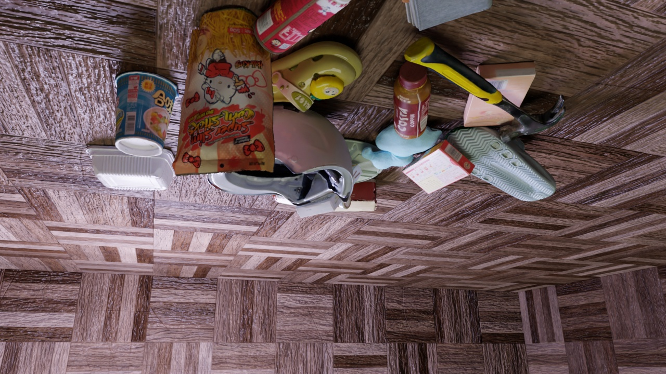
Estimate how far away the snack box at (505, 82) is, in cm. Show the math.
Opposite edges: (463, 125), (534, 63)
Actual span ≈ 15.5 cm
Span in pixels = √((534 − 463)² + (125 − 63)²) = 94 px
Focal length ≈ 480 px
Distance from the camera = focal length × actual span / span in pixels = 480 × 15.5 / 94 = 79.1 cm
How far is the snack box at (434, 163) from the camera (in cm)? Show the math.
Opposite edges: (418, 185), (461, 153)
Actual span ≈ 10.7 cm
Span in pixels = √((461 − 418)² + (185 − 153)²) = 54 px
Distance from the camera = focal length × actual span / span in pixels = 480 × 10.7 / 54 = 95.1 cm
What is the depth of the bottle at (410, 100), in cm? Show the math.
Opposite edges: (415, 63), (405, 139)
Actual span ≈ 12.2 cm
Span in pixels = √((415 − 405)² + (139 − 63)²) = 77 px
Distance from the camera = focal length × actual span / span in pixels = 480 × 12.2 / 77 = 76.1 cm
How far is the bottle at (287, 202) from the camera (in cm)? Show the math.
Opposite edges: (273, 200), (350, 203)
Actual span ≈ 17.9 cm
Span in pixels = √((350 − 273)² + (203 − 200)²) = 77 px
Distance from the camera = focal length × actual span / span in pixels = 480 × 17.9 / 77 = 111.6 cm
